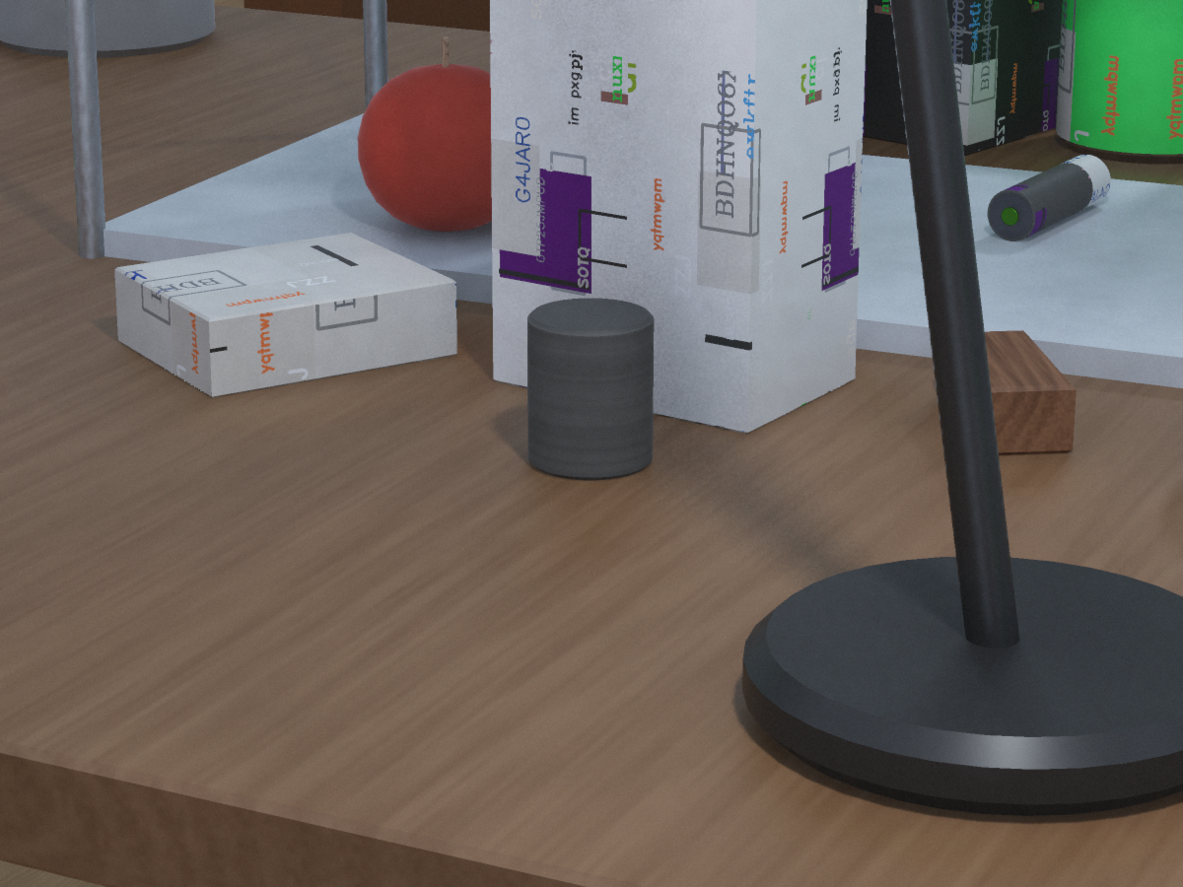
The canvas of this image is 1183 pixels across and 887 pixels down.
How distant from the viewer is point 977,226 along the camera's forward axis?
1.052 metres

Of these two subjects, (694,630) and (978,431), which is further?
(694,630)

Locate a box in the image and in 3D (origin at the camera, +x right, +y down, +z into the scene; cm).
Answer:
(285, 313), at (-9.2, -3.9, 89.7)

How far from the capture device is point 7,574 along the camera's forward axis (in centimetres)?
75.4

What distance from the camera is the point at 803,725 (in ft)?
2.087

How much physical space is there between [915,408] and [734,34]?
13.1cm

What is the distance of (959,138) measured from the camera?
638mm

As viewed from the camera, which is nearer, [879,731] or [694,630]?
[879,731]

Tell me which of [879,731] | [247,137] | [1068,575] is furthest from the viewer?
[247,137]

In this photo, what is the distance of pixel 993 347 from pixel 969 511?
22.5cm

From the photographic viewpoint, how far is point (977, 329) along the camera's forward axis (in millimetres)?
647

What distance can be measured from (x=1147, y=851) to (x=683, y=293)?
0.971 ft

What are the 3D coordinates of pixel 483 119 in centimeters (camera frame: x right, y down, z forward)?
(-3.7, -11.0, 101.3)

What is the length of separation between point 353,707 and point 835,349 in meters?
0.270

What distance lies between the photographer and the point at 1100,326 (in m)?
0.933

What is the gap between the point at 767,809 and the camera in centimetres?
62.5

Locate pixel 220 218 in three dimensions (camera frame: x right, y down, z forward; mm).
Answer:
(-132, -80, 1061)

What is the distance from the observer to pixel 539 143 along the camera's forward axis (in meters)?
0.875
